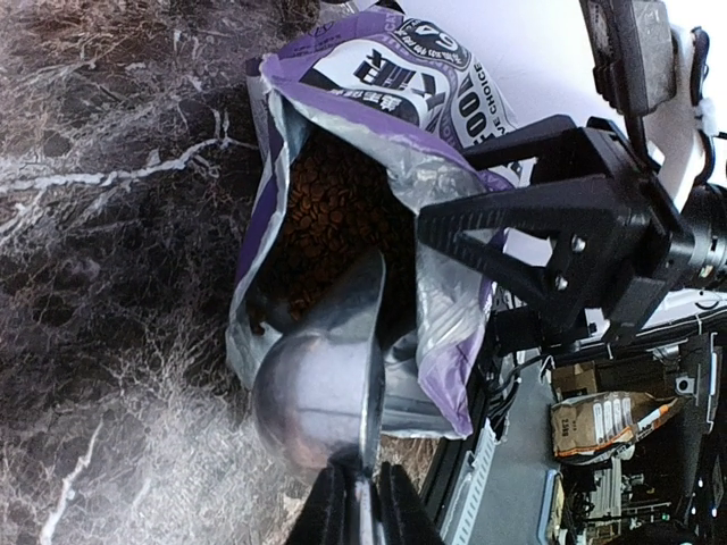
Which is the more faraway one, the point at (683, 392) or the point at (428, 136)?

point at (683, 392)

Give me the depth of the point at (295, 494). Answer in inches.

8.4

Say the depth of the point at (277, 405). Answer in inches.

3.9

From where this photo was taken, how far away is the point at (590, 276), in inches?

5.0

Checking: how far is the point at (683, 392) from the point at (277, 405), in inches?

36.9

